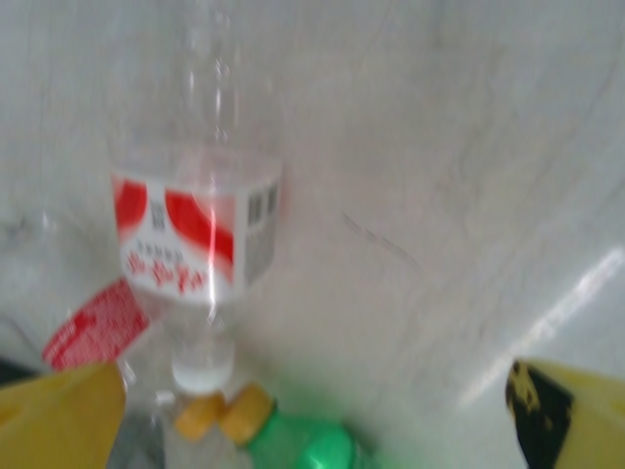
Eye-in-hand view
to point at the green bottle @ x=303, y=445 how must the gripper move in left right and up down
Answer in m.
left: 0.004m; down: 0.118m
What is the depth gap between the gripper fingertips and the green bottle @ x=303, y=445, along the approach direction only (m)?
0.066m
